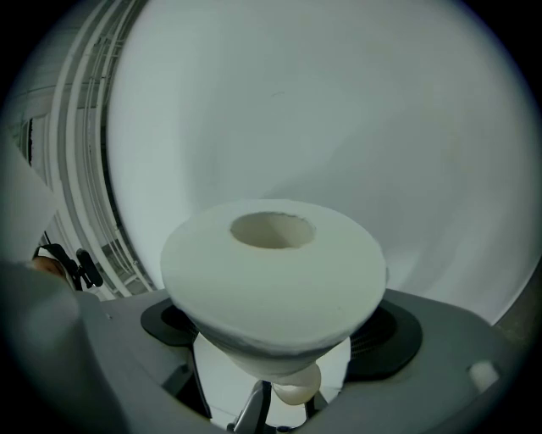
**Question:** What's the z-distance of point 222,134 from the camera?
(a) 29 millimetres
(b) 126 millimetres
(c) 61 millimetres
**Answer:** b

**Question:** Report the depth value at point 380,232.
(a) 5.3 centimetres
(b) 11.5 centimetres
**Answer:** b

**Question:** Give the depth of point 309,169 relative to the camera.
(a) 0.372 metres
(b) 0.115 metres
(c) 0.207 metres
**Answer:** b

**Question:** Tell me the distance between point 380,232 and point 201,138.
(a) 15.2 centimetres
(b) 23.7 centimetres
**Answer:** b

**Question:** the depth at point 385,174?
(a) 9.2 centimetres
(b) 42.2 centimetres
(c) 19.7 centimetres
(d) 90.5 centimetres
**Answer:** a

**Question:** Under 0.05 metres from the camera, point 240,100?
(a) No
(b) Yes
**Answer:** a

